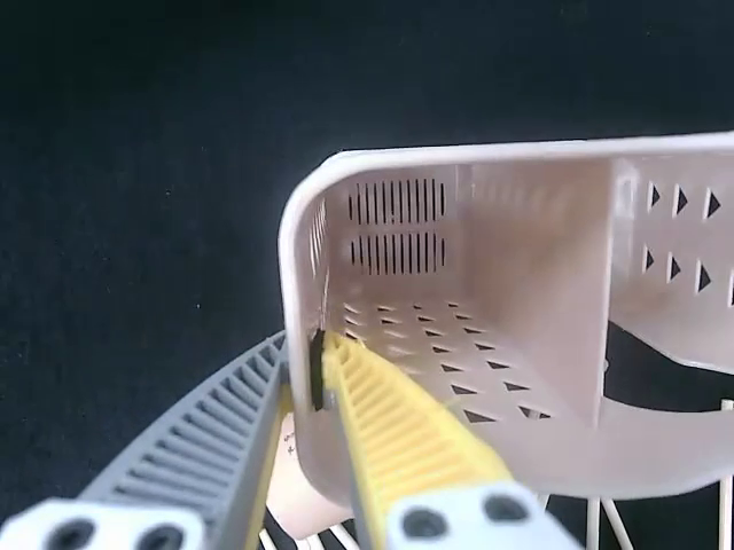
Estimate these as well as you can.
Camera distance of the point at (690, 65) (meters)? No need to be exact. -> About 0.29 meters.
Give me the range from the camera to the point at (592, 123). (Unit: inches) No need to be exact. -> Roughly 11 inches.
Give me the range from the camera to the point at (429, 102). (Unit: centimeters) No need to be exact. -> That's 28 centimeters.
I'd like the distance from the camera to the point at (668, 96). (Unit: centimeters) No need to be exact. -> Depth: 29 centimeters.
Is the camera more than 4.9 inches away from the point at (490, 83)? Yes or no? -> yes
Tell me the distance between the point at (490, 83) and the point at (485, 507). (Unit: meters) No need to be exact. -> ~0.25 meters
